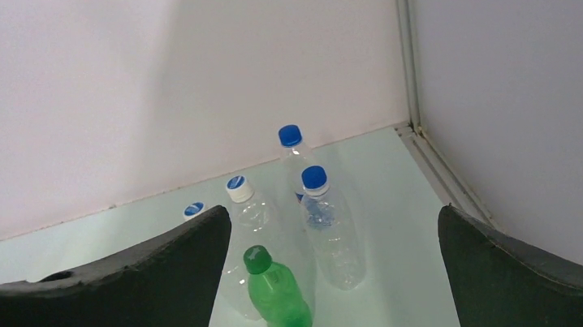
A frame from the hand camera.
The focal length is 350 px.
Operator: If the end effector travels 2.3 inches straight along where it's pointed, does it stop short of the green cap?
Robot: Yes
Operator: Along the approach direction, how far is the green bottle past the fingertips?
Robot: Approximately 2.6 inches
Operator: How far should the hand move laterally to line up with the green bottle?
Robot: Left 2.7 inches
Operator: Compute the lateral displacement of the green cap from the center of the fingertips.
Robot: Left 3.5 inches
